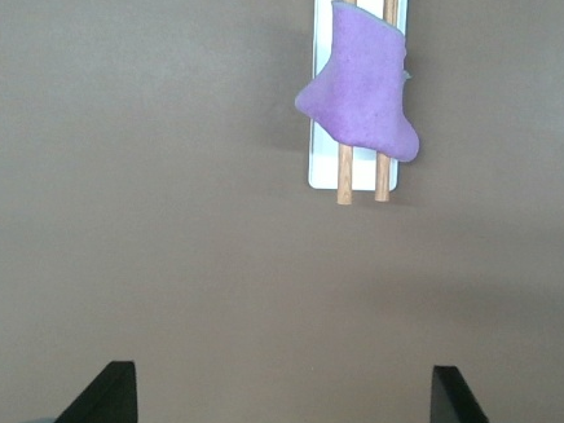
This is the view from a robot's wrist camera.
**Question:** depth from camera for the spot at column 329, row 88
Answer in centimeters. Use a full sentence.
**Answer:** In this image, the depth of the spot at column 329, row 88 is roughly 47.1 cm.

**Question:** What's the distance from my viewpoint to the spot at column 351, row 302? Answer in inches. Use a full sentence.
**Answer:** The estimated depth of the spot at column 351, row 302 from the camera is 24.8 in.

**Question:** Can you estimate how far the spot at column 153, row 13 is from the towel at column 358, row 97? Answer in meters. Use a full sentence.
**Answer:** The real-world distance between the towel at column 358, row 97 and the spot at column 153, row 13 is approximately 0.292 m.

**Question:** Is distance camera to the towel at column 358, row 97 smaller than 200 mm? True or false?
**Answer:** false

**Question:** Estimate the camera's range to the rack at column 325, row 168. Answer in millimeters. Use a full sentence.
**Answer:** In camera coordinates, the rack at column 325, row 168 has a depth of 600 mm.

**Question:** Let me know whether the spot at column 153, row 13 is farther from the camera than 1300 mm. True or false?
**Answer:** false

